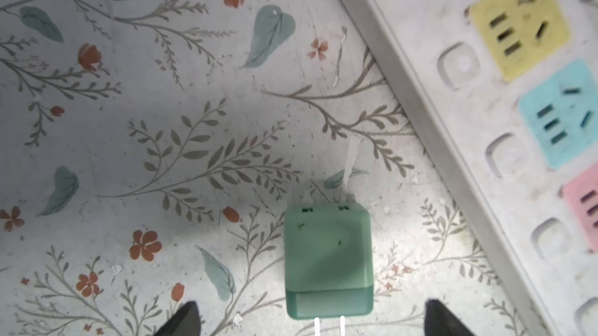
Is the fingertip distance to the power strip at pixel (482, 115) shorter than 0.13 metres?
Yes.
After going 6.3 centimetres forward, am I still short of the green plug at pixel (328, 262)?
No.
